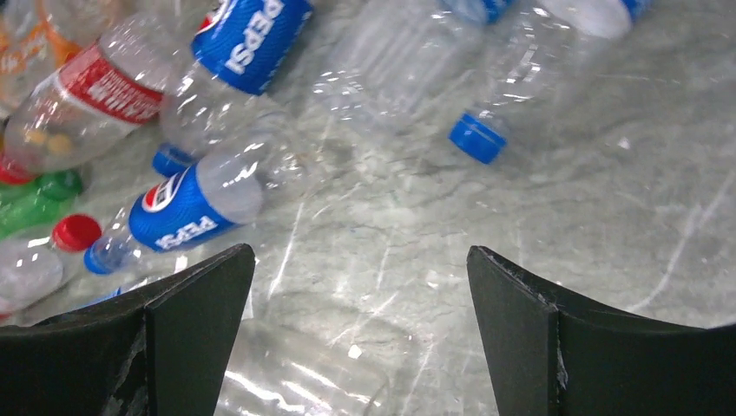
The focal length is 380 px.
closest to claw, the blue cap at (474, 138) or the green bottle at (42, 205) ... blue cap
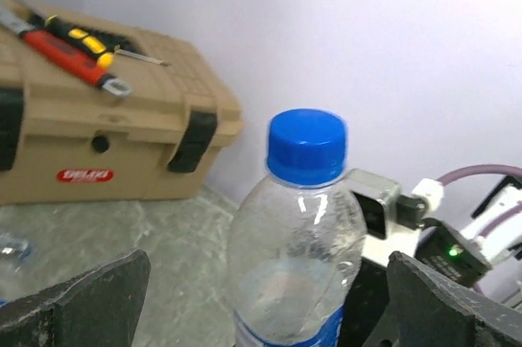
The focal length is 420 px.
closest to claw, the blue-labelled bottle at (299, 226) or the blue cap at (308, 130) ... blue-labelled bottle
